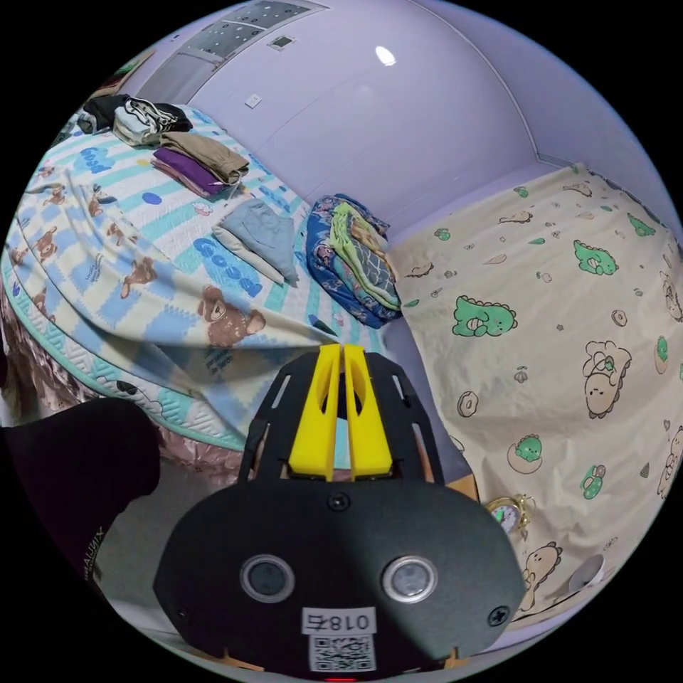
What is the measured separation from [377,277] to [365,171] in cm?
103.1

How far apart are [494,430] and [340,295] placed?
882mm

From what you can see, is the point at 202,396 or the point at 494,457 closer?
the point at 202,396

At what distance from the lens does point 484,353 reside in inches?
25.61

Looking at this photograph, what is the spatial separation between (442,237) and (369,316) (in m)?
0.718

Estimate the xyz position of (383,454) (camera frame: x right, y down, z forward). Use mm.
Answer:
(14, 36, 62)

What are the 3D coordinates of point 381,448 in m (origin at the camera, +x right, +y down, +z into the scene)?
(0.013, 0.035, 0.064)

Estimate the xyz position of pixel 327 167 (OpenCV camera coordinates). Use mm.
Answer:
(-122, -1417, 1201)

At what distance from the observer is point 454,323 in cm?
77.6

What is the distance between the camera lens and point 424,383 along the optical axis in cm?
84.7

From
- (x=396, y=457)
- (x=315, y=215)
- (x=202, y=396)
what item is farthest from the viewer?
(x=315, y=215)

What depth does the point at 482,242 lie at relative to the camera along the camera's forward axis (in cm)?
85.4

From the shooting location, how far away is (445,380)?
70.6cm

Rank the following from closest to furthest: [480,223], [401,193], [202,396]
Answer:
[202,396] < [480,223] < [401,193]

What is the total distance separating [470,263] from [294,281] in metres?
0.864

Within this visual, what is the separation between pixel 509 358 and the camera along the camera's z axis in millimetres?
578

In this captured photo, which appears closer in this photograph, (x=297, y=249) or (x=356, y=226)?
(x=297, y=249)

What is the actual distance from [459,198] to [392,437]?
2.168 m

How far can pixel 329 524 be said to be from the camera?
0.040 meters

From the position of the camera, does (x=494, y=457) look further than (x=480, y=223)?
No

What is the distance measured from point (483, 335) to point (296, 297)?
756mm

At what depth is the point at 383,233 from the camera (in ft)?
5.011

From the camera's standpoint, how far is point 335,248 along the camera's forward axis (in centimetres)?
85.0
